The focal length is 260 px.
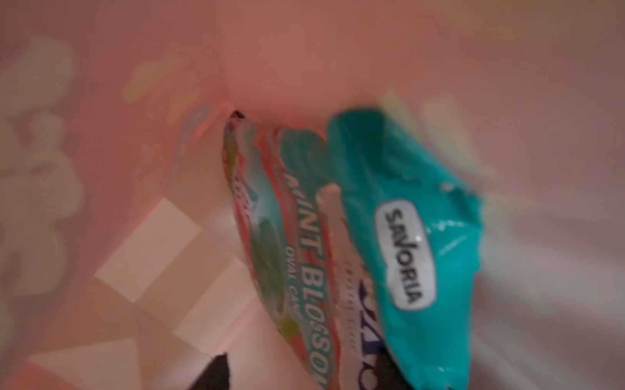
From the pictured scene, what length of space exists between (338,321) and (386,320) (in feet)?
0.072

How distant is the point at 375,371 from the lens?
80mm

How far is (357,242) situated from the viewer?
72 mm

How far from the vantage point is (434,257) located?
2.47 inches

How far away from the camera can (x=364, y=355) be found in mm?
79

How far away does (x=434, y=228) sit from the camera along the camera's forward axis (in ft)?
0.205

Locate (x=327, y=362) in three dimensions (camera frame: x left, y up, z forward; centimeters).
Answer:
(-0.6, -5.9, 9.3)

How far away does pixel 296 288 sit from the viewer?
10.5 cm

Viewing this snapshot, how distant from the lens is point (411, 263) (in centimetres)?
6.4

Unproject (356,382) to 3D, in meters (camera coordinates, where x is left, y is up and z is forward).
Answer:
(-0.015, -0.058, 0.082)

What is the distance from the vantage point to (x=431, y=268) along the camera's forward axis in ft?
0.207

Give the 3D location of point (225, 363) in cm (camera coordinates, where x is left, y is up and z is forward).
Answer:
(3.0, -5.4, 8.3)

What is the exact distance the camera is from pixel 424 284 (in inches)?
2.51
